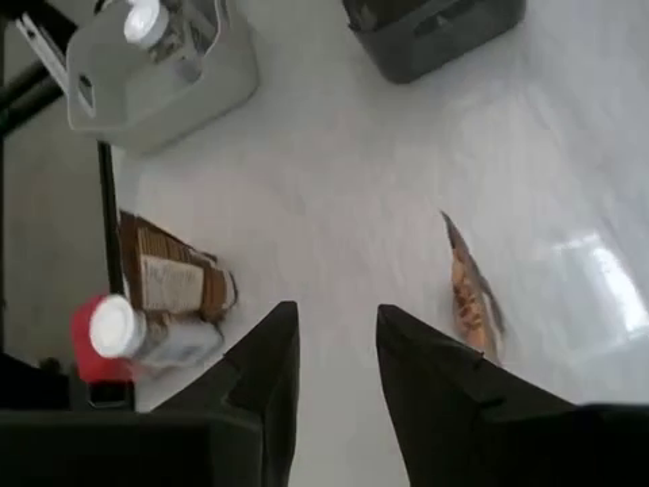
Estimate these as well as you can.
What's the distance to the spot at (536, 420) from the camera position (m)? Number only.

0.052

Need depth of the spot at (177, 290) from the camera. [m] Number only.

0.340

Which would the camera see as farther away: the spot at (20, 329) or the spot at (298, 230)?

spot at (20, 329)

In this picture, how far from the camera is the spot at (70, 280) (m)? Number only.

1.547

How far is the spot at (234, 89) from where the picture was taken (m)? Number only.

0.439

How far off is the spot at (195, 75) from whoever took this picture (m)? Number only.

0.426

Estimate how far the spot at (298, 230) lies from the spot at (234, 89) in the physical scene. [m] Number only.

0.165

